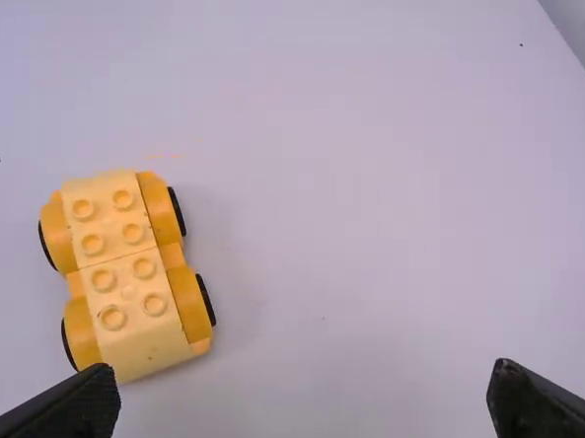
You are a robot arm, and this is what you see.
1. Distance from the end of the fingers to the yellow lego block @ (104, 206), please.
11.9 cm.
